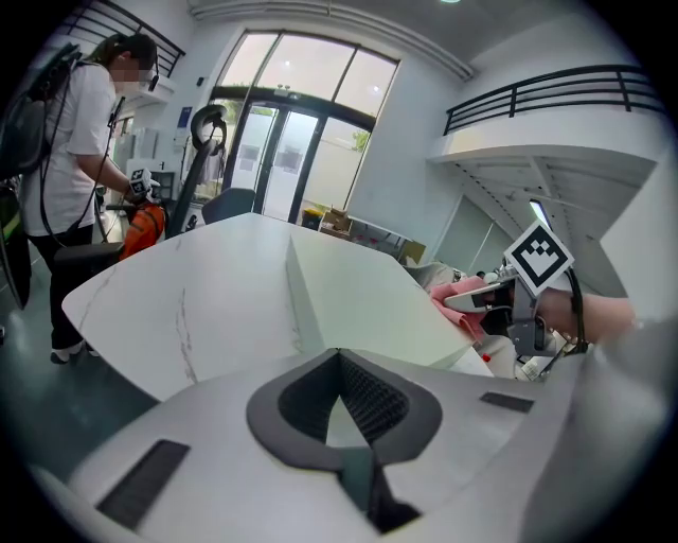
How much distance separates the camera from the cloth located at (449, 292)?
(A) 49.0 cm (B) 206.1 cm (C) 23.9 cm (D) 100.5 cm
(C) 23.9 cm
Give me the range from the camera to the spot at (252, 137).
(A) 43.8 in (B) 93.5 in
(B) 93.5 in
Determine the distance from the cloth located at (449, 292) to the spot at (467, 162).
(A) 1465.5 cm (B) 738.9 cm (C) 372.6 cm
(C) 372.6 cm
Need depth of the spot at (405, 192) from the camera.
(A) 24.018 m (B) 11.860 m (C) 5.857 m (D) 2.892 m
(D) 2.892 m
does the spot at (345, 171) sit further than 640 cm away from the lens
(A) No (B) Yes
(A) No
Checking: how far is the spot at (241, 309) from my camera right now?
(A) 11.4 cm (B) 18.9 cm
(B) 18.9 cm
